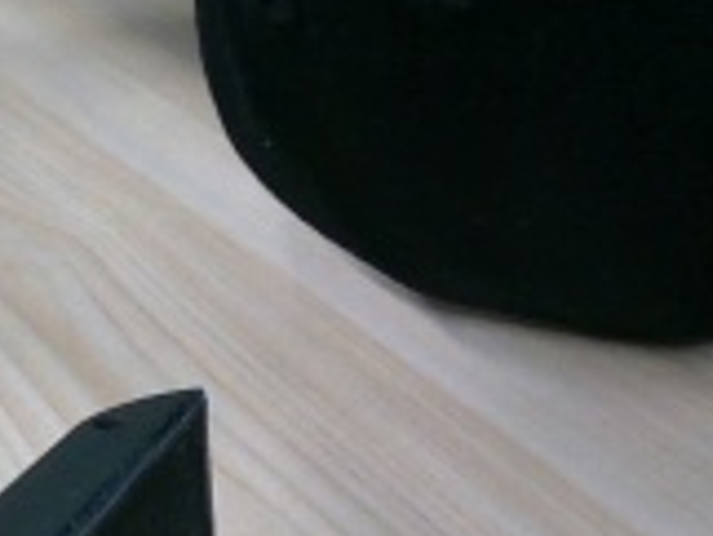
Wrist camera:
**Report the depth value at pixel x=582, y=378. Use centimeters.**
Maybe 14.9 cm.

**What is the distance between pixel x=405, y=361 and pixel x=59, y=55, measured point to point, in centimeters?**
Straight line: 15.7 cm.

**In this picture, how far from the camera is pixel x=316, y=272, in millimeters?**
Looks like 185 mm.

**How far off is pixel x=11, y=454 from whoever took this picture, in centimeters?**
Estimated at 17.6 cm.

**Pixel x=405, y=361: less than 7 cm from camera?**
no

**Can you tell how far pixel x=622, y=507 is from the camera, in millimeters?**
It's roughly 131 mm from the lens.

